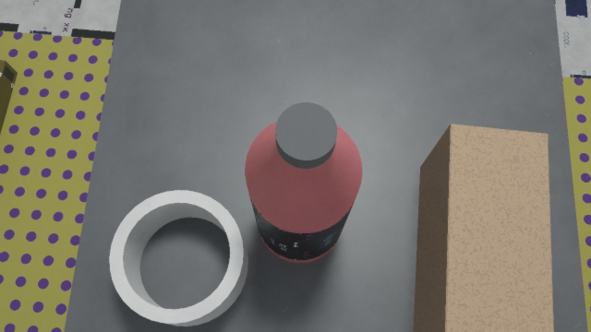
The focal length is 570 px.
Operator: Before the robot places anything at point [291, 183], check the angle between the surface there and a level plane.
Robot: 62 deg
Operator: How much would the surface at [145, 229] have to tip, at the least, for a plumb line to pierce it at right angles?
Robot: 90 deg
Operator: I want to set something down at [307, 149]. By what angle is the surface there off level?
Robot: 0 deg
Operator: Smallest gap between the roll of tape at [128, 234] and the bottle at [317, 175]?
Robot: 0.5 inches
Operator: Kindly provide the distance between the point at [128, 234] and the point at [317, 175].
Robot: 7.1 inches
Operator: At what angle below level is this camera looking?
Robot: 72 deg
